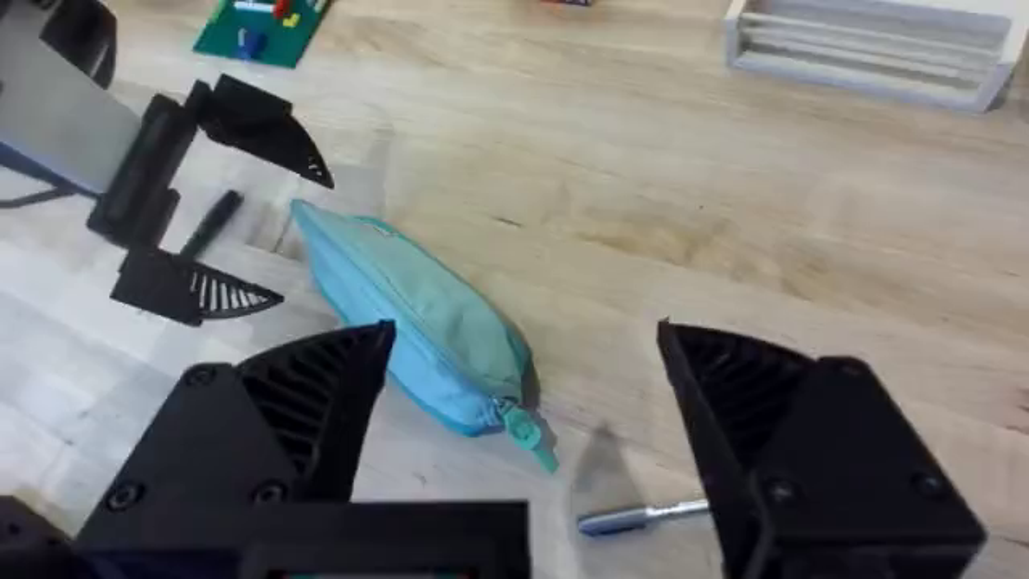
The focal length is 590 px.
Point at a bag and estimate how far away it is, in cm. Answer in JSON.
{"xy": [428, 322], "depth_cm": 37.2}
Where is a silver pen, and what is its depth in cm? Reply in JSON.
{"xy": [645, 518], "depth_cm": 37.3}
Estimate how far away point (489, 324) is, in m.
0.402
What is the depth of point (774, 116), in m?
0.453
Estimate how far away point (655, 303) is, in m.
0.427
